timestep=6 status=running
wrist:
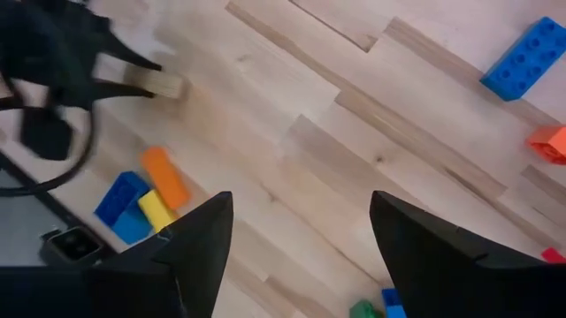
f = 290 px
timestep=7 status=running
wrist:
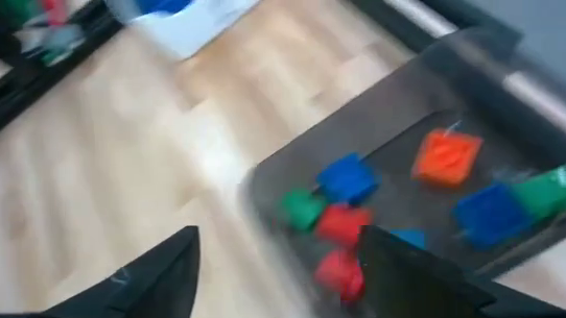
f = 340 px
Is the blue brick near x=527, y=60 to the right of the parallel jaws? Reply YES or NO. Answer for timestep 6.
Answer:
YES
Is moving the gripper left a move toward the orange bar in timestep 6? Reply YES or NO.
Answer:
YES
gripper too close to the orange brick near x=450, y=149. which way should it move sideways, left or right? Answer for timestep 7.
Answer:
left
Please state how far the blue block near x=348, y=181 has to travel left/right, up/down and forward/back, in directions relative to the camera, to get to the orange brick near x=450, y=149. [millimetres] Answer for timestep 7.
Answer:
70 right; 24 up; 22 back
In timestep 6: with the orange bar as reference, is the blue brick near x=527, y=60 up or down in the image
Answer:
up
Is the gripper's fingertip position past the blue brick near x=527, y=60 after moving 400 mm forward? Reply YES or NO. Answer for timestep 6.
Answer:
YES
